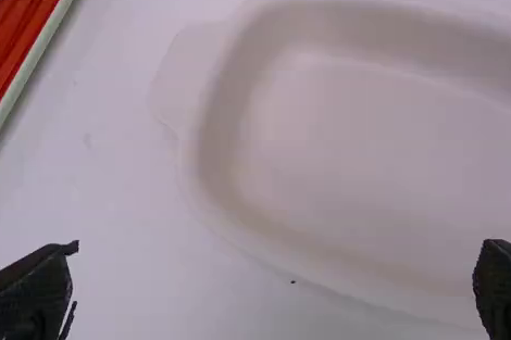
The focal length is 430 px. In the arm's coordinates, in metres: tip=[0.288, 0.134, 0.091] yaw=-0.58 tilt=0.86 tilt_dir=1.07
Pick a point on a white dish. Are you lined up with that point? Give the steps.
White dish: at (364, 135)
Going straight down, the gripper lands at: (296, 278)
Offset right in the picture ≈ 0.038 m
Offset up in the picture ≈ 0.074 m
Picture right, in the arm's axes = (cos(yaw), sin(yaw)) = (cos(-0.58), sin(-0.58)) = (0.836, -0.548)
Picture up, in the arm's axes = (-sin(yaw), cos(yaw)) = (0.548, 0.836)
Move = offset right · picture right + offset up · picture up = 0.038 · (0.836, -0.548) + 0.074 · (0.548, 0.836) = (0.072, 0.041) m
New position = tip + move = (0.288, 0.134) + (0.072, 0.041) = (0.360, 0.175) m
Length of the move = √(0.072² + 0.041²) = 0.083 m
Lined up (within 0.02 m)? 0.083 ≥ 0.02, so no
